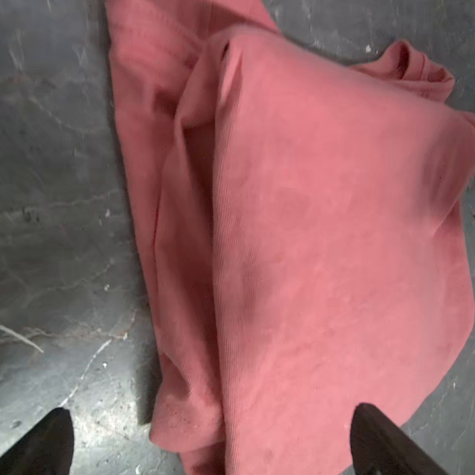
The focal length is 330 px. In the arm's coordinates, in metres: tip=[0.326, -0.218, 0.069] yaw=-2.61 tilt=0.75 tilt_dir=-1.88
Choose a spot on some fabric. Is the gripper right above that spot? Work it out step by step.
Fabric: pixel (299, 166)
Going straight down, the gripper lands at: (136, 371)
Error right in the image ≈ 0.049 m
Error up in the image ≈ 0.081 m
Image right, in the arm's axes = (cos(yaw), sin(yaw)) = (cos(-2.61), sin(-2.61)) = (-0.862, -0.507)
Image up, in the arm's axes = (-sin(yaw), cos(yaw)) = (0.507, -0.862)
Move = error right · image right + error up · image up = 0.049 · (-0.862, -0.507) + 0.081 · (0.507, -0.862) = (-0.001, -0.095) m
New position = tip + move = (0.326, -0.218) + (-0.001, -0.095) = (0.325, -0.313) m
Length of the move = √((-0.001)² + (-0.095)²) = 0.095 m
Lined up (within 0.02 m)? 0.095 ≥ 0.02, so no
